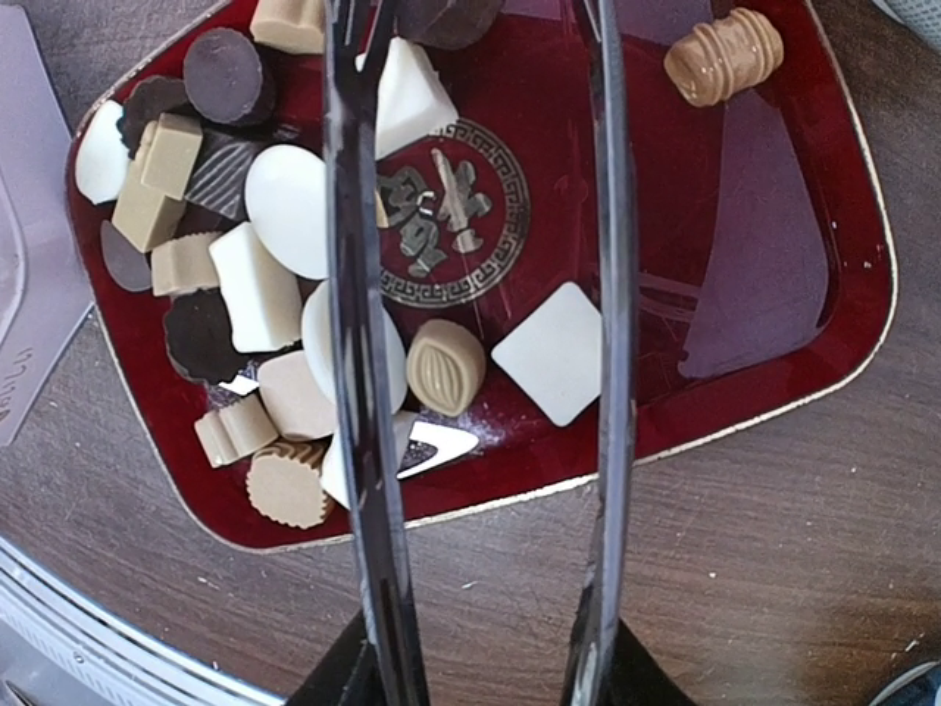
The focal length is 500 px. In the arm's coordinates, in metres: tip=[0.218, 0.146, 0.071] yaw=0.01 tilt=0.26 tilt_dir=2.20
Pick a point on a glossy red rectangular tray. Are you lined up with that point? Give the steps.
Glossy red rectangular tray: at (769, 258)
Going straight down, the gripper lands at: (507, 514)
Gap right in the picture ≈ 0.075 m
Gap up in the picture ≈ 0.070 m
Picture right, in the arm's axes = (cos(yaw), sin(yaw)) = (cos(0.01), sin(0.01)) = (1.000, 0.010)
Picture up, in the arm's axes = (-sin(yaw), cos(yaw)) = (-0.010, 1.000)
Move = gap right * picture right + gap up * picture up = 0.075 * (1.000, 0.010) + 0.070 * (-0.010, 1.000) = (0.074, 0.071) m
Target = tip + move = (0.218, 0.146) + (0.074, 0.071) = (0.292, 0.217) m
Length of the move = sqrt(0.074^2 + 0.071^2) = 0.103 m
Lined up (within 0.02 m)? 0.103 >= 0.02, so no
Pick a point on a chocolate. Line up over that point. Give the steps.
Chocolate: at (230, 84)
Going straight down, the gripper lands at: (507, 514)
Gap right in the picture ≈ -0.076 m
Gap up in the picture ≈ 0.123 m
Picture right, in the arm's axes = (cos(yaw), sin(yaw)) = (cos(0.01), sin(0.01)) = (1.000, 0.010)
Picture up, in the arm's axes = (-sin(yaw), cos(yaw)) = (-0.010, 1.000)
Move = gap right * picture right + gap up * picture up = -0.076 * (1.000, 0.010) + 0.123 * (-0.010, 1.000) = (-0.077, 0.122) m
Target = tip + move = (0.218, 0.146) + (-0.077, 0.122) = (0.141, 0.268) m
Length of the move = sqrt((-0.077)^2 + 0.122^2) = 0.144 m
Lined up already (within 0.02 m)? 0.144 >= 0.02, so no
